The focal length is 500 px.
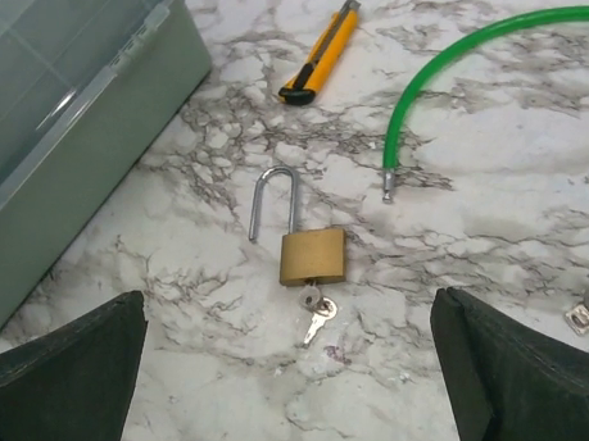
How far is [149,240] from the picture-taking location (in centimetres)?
51.6

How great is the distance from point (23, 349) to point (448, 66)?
0.473 m

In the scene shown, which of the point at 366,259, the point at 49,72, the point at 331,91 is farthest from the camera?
the point at 331,91

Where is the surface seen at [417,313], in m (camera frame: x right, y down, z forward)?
(0.096, 0.072, 0.386)

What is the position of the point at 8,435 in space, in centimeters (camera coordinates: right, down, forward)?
(-4.7, 3.5, 8.1)

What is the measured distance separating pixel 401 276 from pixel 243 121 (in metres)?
0.254

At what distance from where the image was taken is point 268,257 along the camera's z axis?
457mm

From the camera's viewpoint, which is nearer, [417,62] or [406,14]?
[417,62]

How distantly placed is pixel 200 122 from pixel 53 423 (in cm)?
50.3

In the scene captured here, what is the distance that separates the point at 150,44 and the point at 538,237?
0.395 m

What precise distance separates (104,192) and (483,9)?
1.448 feet

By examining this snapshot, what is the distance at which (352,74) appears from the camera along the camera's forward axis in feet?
1.734

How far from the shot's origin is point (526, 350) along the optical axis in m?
0.092

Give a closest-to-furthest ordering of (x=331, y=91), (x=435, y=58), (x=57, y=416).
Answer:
1. (x=57, y=416)
2. (x=435, y=58)
3. (x=331, y=91)

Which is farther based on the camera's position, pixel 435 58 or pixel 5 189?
pixel 435 58

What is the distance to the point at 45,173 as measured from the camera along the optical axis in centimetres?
47.1

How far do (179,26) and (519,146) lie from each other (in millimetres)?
353

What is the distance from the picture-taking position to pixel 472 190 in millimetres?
419

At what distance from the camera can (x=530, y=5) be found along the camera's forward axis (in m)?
0.491

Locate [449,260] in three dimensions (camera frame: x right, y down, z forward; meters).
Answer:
(0.124, 0.032, 0.397)

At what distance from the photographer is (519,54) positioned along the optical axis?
468 mm

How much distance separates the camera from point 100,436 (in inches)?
4.60

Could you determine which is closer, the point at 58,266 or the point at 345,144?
the point at 345,144
